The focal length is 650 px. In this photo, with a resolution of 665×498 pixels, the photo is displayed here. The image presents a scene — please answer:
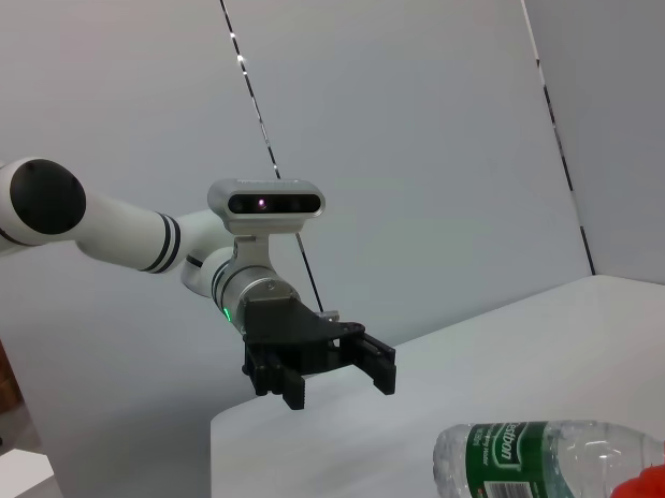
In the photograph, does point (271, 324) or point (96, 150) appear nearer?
point (271, 324)

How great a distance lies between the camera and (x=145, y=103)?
857mm

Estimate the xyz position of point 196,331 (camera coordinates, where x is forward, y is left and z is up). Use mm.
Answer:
(901, 188, -113)

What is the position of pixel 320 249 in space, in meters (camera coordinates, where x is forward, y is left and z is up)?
(0.914, 0.017, -0.001)

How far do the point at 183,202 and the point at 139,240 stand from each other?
0.30 m

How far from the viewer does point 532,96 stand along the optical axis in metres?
0.93

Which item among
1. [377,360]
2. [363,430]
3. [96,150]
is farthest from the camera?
[96,150]

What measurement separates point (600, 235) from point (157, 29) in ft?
2.18

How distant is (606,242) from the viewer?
0.91 meters

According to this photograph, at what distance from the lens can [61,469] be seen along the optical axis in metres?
0.89

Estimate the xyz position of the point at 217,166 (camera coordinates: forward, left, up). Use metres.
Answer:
(0.880, 0.155, 0.111)

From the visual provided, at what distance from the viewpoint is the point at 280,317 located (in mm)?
523

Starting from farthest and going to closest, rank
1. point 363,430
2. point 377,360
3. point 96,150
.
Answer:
point 96,150 → point 363,430 → point 377,360

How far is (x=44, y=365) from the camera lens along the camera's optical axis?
873mm

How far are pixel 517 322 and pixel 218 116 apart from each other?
0.48 meters

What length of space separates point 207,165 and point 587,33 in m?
0.51

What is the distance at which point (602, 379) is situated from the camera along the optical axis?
622 millimetres

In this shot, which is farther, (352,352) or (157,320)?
(157,320)

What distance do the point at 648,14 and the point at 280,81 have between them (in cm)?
44.6

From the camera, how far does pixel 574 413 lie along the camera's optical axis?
57.3 cm

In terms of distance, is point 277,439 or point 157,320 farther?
point 157,320

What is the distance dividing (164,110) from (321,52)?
0.730 ft

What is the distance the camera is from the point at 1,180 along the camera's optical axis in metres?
0.49
